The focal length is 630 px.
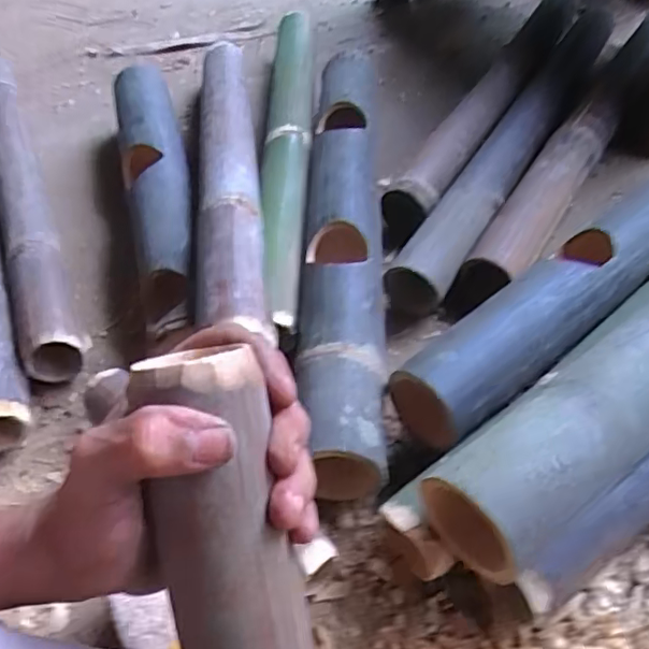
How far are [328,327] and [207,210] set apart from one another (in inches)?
6.69

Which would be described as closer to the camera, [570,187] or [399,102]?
[570,187]

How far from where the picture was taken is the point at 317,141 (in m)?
0.71

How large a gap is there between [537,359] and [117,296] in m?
0.42

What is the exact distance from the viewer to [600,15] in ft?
2.83

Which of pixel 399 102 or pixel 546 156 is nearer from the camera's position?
pixel 546 156

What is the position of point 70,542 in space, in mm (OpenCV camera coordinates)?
(-92, 79, 228)

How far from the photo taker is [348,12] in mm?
1065

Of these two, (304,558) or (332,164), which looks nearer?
(304,558)

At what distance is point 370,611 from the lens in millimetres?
451

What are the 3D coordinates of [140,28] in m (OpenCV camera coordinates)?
(-0.333, -0.535, 1.134)

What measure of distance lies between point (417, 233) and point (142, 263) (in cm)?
27.7

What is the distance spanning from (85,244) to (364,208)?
32.4cm

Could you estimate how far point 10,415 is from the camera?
20.59 inches

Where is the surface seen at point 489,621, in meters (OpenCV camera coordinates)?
(0.116, 0.210, 0.443)

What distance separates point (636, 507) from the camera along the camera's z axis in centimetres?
43.5

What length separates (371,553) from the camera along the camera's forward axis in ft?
1.57

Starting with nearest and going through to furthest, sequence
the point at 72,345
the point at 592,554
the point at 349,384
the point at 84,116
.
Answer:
the point at 592,554, the point at 349,384, the point at 72,345, the point at 84,116

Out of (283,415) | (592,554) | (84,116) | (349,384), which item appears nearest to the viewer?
(283,415)

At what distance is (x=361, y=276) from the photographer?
56.3 cm

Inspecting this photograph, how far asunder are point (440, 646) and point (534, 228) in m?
0.39

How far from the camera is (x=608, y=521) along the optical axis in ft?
1.40

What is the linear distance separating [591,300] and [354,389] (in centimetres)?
22.4
